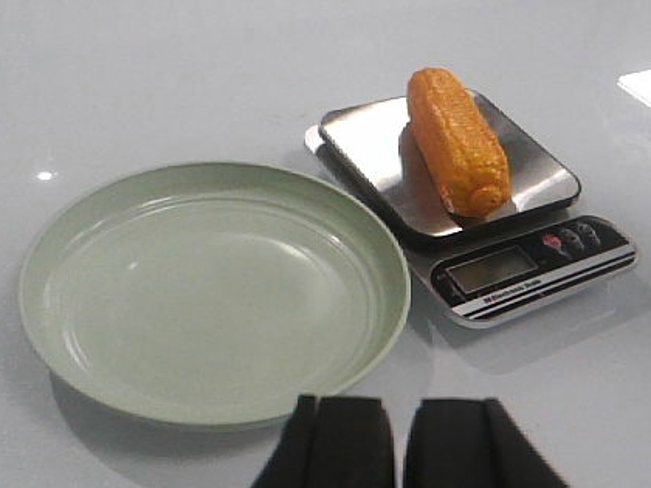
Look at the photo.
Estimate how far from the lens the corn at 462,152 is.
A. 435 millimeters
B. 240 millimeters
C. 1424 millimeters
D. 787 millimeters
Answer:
A
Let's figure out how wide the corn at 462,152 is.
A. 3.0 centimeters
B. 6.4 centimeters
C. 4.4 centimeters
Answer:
C
